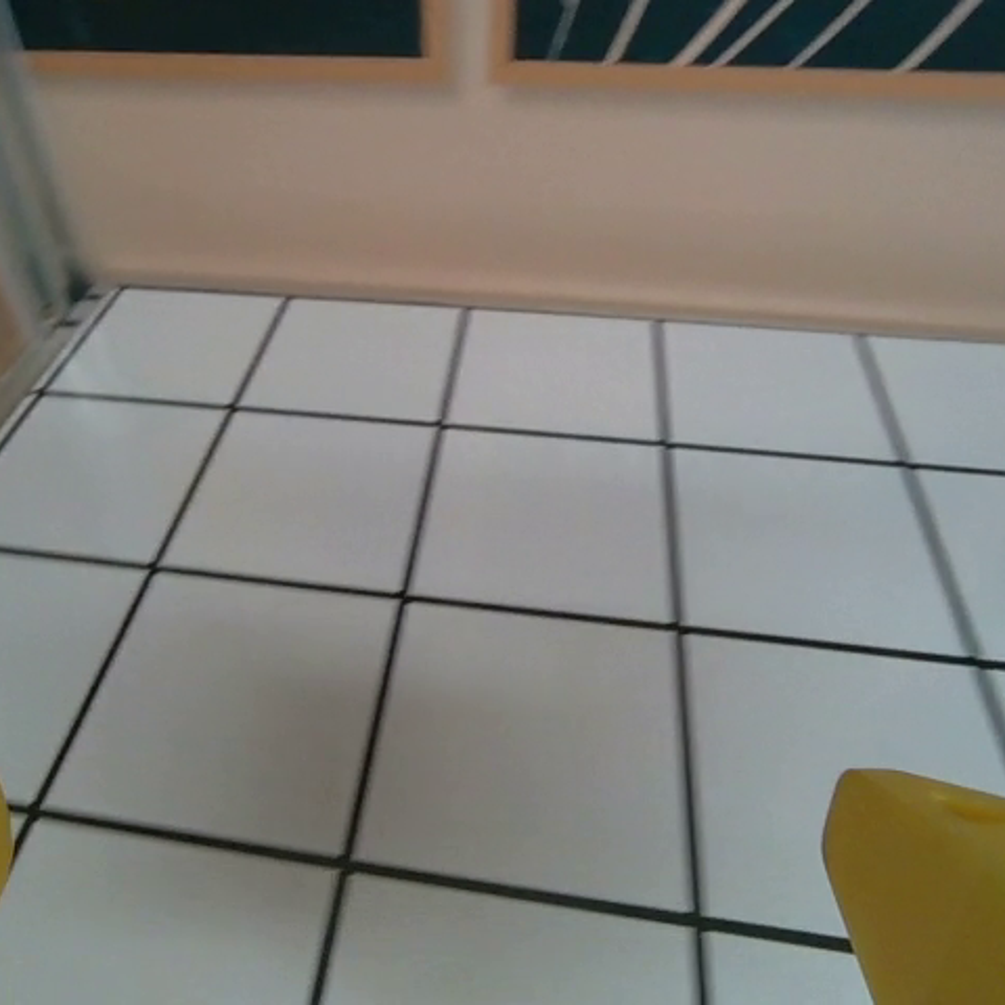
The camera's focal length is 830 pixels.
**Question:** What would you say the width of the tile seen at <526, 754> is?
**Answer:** Roughly 9.4 centimetres

